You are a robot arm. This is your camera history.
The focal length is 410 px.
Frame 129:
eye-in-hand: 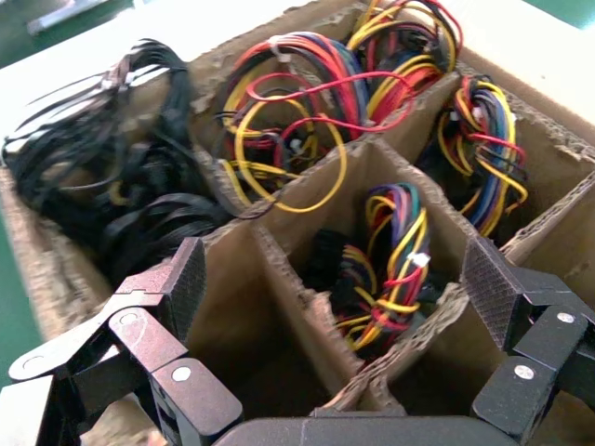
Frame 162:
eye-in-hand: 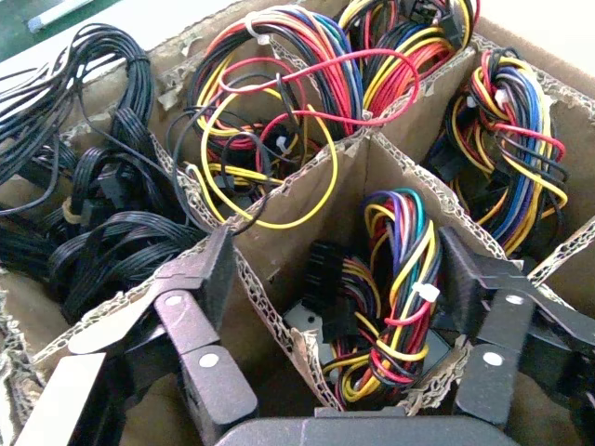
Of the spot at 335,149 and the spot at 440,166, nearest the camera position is the spot at 335,149.
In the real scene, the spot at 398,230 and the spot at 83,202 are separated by 138 mm, point to point.
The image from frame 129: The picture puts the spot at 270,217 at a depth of 209 mm.
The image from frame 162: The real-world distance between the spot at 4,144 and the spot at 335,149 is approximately 141 mm.
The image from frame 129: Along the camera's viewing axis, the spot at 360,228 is 260 mm out.
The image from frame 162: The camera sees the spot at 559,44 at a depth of 187 mm.
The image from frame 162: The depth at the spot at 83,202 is 184 mm.
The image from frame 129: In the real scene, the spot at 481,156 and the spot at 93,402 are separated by 188 mm, point to point.
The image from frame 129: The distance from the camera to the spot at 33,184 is 193 mm.
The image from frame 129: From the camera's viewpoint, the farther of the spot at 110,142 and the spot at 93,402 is the spot at 110,142.
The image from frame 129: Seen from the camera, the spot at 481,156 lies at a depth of 197 mm.
